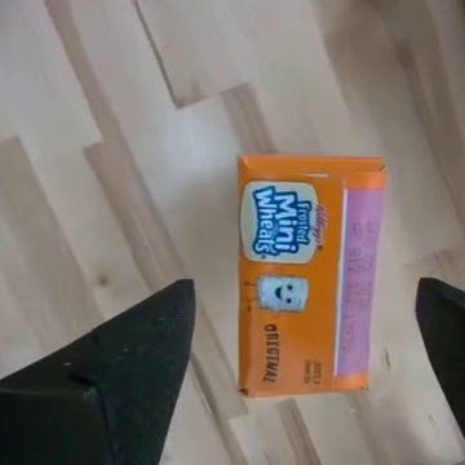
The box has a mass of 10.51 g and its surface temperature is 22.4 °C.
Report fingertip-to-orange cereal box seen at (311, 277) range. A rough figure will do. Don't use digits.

nine millimetres

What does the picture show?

A small orange box of Frosted Mini Wheats lies on a light wooden surface between two black gripper fingers.

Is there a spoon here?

No, there's no spoon.

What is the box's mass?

The box's mass is 10.51 g.

